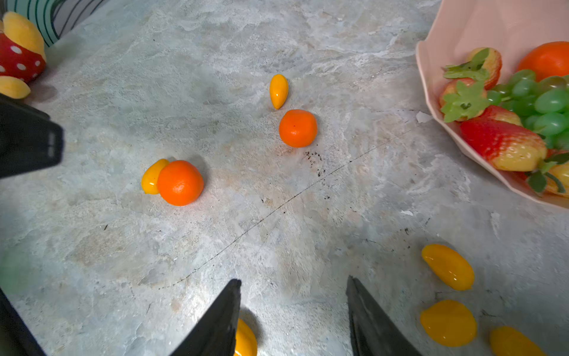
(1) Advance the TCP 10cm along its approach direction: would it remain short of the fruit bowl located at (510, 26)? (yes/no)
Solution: yes
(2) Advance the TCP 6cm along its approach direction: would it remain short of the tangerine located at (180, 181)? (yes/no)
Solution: yes
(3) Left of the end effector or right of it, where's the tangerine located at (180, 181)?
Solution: left
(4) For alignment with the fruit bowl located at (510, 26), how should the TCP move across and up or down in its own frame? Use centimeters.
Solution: 25.6 right / 13.0 up
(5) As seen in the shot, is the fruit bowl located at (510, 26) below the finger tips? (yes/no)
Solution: no
